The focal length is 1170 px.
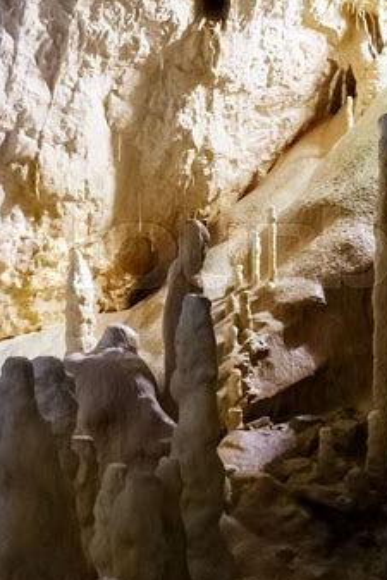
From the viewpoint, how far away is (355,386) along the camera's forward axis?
35.8 feet

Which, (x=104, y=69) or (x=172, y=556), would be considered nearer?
(x=172, y=556)

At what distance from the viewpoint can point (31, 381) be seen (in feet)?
10.9

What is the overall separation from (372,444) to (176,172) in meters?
4.35

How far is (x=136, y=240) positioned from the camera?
490 inches

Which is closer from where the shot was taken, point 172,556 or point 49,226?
point 172,556

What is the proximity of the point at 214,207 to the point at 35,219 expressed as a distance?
230 centimetres

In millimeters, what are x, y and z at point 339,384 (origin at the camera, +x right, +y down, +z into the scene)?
(1374, 888, 10936)

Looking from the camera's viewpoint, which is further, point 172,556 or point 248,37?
point 248,37

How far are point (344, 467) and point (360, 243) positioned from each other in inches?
106

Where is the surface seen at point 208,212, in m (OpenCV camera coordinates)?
(0.17, -0.86, 12.93)

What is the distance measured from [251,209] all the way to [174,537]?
30.2 feet

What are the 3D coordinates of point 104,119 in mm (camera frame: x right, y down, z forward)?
(-896, -1708, 11673)

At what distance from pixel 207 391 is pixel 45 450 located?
1619mm

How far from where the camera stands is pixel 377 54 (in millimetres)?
13261

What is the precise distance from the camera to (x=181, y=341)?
5068mm

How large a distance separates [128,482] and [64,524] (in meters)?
0.33

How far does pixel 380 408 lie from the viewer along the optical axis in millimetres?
9337

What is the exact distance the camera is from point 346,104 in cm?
1316

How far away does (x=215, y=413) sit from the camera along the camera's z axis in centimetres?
479

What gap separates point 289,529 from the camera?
8.89 m
